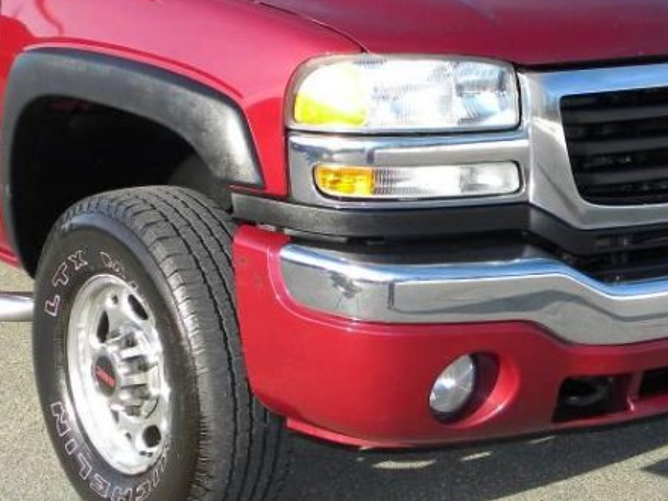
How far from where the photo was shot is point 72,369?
345cm

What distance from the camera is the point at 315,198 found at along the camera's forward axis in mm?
2751

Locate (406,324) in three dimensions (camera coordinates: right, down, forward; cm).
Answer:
(14, 14, 271)

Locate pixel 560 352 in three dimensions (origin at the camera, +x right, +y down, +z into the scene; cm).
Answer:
(45, 20, 284)

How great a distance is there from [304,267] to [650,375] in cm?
85

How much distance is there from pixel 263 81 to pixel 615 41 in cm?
73

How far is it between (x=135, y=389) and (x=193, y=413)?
0.36m

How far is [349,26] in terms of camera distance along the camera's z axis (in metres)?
2.78

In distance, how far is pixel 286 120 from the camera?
2.77 metres

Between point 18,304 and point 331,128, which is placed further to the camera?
point 18,304

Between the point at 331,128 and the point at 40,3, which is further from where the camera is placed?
the point at 40,3

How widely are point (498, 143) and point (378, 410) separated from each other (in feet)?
1.89

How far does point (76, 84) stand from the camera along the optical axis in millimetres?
3239

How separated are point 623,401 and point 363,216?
0.73 metres

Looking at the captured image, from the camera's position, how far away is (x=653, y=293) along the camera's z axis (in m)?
2.88

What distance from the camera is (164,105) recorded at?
9.85 ft

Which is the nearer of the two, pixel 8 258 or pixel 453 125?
pixel 453 125

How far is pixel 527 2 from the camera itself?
2.94 metres

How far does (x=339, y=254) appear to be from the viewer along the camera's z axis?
108 inches

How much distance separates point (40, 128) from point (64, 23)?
346mm

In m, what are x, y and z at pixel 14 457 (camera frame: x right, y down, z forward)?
(-0.87, 0.56, 3.79)
